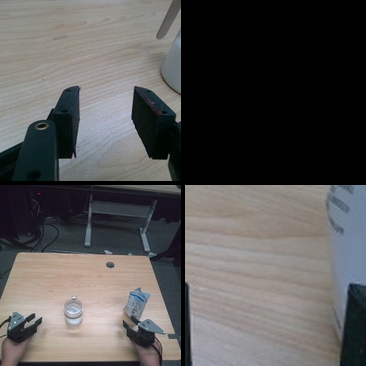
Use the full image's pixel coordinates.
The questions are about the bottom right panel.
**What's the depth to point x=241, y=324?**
That's 16.6 centimeters.

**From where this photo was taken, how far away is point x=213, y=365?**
Close to 15.0 centimeters.

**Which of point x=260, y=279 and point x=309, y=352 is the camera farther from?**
Point x=260, y=279 is the more distant one.

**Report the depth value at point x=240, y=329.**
Approximately 16.4 centimeters.

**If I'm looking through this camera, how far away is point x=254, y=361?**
Somewhere near 15.3 centimeters.

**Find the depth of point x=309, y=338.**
Point x=309, y=338 sits about 16.4 centimeters away.

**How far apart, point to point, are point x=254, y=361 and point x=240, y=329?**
It's about 1.7 centimeters.

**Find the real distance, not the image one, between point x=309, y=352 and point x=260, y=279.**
Around 4.6 centimeters, point to point.

